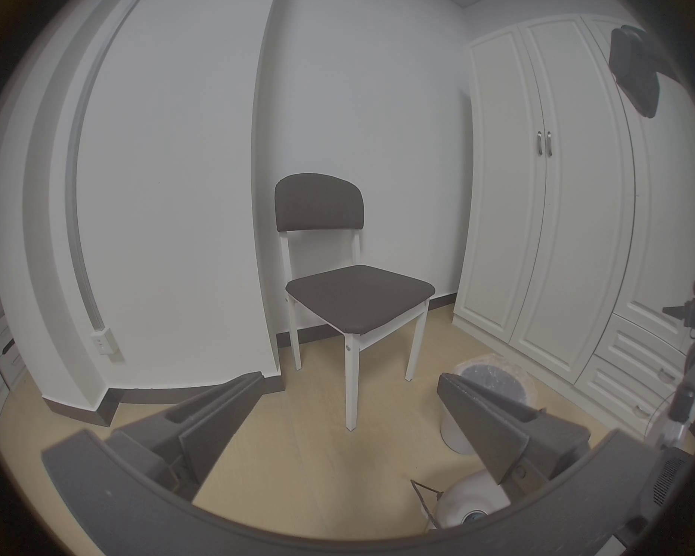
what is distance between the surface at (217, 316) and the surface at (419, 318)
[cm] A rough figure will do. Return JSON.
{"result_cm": 67}
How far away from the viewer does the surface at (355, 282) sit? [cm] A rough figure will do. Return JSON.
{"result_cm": 64}
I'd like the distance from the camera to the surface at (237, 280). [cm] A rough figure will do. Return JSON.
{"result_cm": 52}
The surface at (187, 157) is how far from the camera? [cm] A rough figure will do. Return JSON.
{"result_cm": 37}
